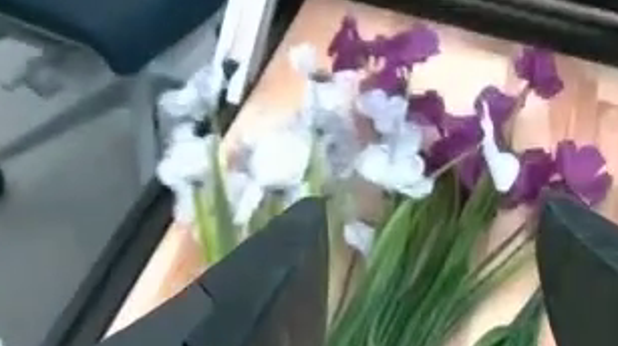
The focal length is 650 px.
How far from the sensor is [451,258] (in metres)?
0.28

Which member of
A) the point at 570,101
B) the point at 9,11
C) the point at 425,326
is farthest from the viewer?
the point at 9,11

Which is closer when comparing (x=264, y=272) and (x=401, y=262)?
(x=264, y=272)

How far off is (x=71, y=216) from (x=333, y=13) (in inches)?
34.39

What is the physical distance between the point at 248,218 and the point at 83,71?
26.31 inches

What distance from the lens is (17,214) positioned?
3.784 feet

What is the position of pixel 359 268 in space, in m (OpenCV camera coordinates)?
(0.022, 0.039, 0.272)

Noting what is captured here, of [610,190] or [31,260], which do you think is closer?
[610,190]

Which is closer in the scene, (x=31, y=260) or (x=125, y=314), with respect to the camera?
(x=125, y=314)

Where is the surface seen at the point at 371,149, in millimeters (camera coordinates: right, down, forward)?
(27, -10, 270)

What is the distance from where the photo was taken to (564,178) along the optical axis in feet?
0.96

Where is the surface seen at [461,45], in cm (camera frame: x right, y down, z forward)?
(9.3, -7.7, 37.9)

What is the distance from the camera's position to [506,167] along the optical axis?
27.1 cm

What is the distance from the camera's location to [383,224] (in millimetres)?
269

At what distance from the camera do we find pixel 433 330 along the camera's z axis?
0.870 ft

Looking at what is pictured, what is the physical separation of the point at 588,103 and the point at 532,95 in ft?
0.10

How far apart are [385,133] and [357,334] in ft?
0.27

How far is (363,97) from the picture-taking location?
0.907ft

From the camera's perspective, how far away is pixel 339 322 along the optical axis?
0.840 ft

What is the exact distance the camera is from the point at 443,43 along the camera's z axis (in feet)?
1.25

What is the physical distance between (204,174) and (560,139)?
0.19 meters

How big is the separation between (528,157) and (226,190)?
14.4 centimetres

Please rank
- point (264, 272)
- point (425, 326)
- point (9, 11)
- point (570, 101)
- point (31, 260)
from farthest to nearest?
point (31, 260)
point (9, 11)
point (570, 101)
point (425, 326)
point (264, 272)
